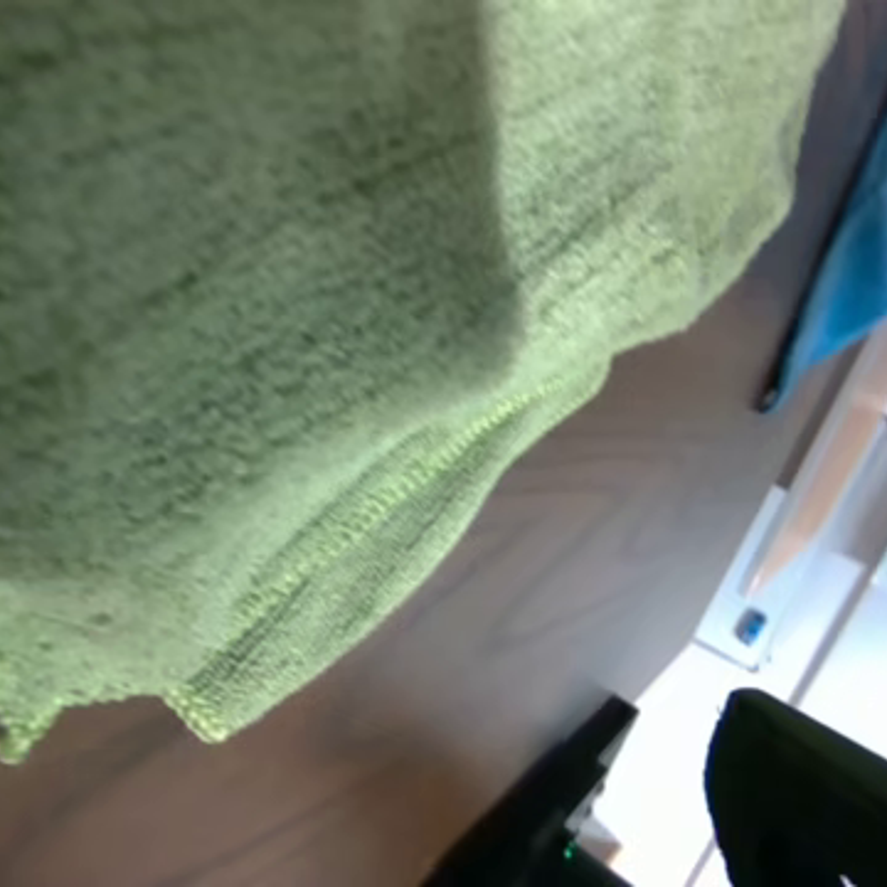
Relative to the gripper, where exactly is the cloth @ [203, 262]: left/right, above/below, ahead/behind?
Left 11 mm, then up 55 mm, then forward 3 mm
